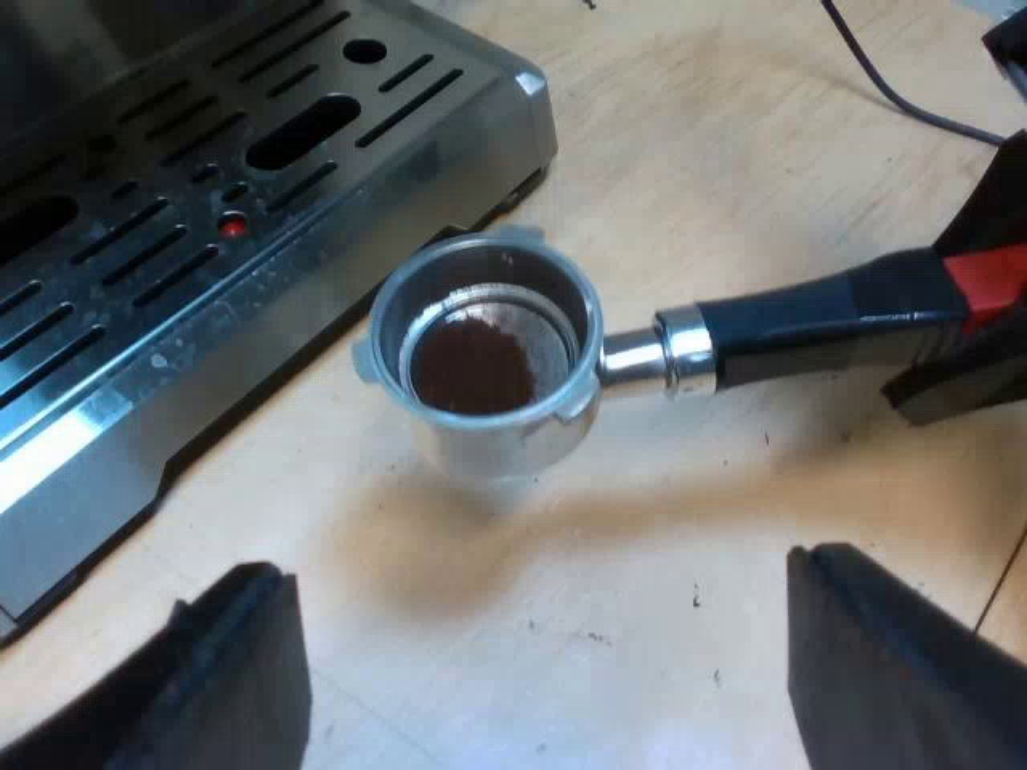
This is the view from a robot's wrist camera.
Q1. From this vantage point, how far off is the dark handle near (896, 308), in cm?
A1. 26.5 cm

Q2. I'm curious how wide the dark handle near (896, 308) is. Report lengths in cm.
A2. 2.5 cm

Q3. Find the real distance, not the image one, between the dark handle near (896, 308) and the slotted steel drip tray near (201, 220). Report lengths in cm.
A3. 23.6 cm

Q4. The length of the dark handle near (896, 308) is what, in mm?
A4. 70 mm

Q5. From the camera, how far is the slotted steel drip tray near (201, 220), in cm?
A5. 35.0 cm

